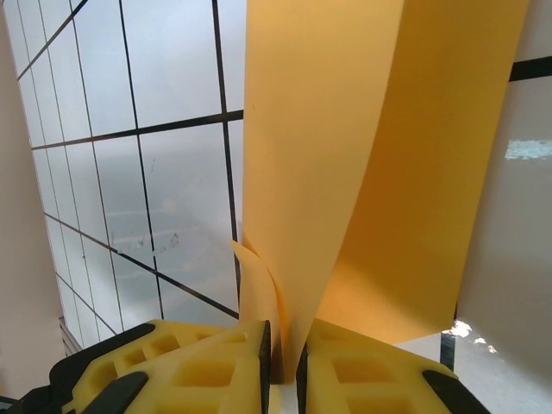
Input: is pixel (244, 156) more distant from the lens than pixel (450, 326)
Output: yes
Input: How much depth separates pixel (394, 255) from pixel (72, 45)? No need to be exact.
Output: 19 cm
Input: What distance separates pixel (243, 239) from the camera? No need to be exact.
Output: 16 cm
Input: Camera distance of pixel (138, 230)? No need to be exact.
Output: 26 cm
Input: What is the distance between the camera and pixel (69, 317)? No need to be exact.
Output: 55 cm
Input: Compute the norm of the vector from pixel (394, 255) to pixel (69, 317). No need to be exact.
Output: 60 cm
